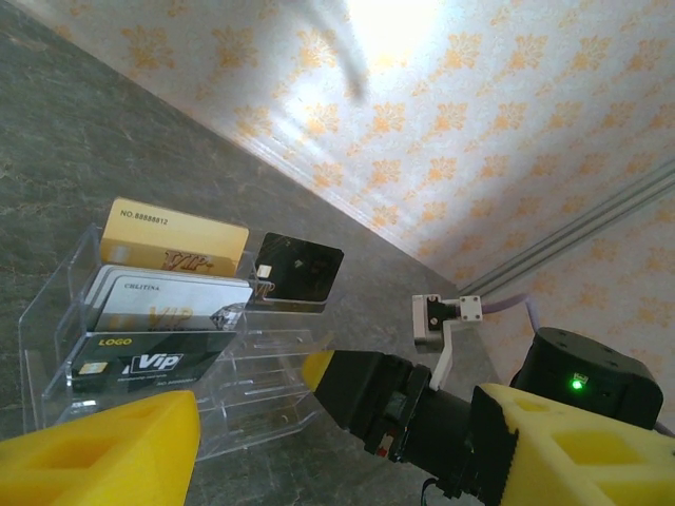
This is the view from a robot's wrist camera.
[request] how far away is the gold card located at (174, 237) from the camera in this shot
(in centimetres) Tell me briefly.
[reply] Depth: 22.5 cm.
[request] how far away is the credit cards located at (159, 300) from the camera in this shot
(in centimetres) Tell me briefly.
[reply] Depth: 21.6 cm.
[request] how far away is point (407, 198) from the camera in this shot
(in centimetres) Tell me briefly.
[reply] Depth: 70.6 cm.
